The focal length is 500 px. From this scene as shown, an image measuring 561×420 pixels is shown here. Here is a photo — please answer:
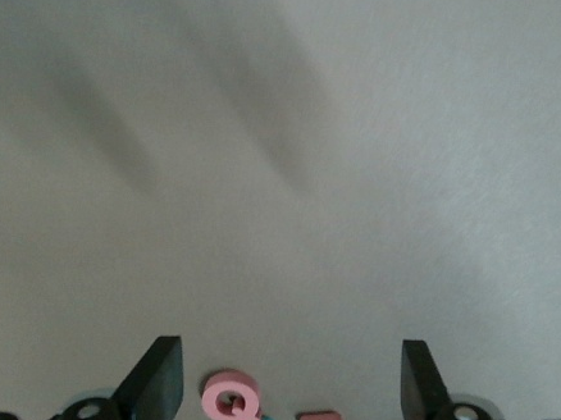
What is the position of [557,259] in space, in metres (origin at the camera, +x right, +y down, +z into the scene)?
(0.147, 0.026, 0.253)

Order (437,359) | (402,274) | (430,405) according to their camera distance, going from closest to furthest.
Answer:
(430,405) < (402,274) < (437,359)

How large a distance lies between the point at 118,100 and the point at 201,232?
0.075 metres

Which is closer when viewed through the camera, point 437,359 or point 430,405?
point 430,405

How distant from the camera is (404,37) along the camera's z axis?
8.40 inches

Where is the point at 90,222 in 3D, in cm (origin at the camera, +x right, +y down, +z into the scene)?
(-9.5, 0.6, 25.8)

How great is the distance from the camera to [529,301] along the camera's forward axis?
0.264 m

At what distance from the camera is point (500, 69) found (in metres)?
0.216

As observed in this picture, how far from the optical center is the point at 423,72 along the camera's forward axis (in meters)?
0.219

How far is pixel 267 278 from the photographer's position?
26.7cm

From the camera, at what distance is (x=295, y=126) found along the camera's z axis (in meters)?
0.232

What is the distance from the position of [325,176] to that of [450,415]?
146 millimetres

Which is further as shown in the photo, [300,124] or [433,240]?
[433,240]

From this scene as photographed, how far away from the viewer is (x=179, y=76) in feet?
0.743

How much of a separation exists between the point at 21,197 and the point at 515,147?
243mm

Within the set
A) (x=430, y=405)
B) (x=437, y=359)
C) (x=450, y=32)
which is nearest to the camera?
(x=430, y=405)

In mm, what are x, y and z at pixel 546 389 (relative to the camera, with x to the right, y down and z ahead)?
(159, 108, 288)

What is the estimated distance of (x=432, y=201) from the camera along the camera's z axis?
244 mm

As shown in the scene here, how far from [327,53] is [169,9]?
7.1 centimetres

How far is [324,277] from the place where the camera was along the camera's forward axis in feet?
0.868

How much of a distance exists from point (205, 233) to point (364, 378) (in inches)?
4.99

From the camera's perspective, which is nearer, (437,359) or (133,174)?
(133,174)

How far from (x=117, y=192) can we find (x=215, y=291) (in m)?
0.072
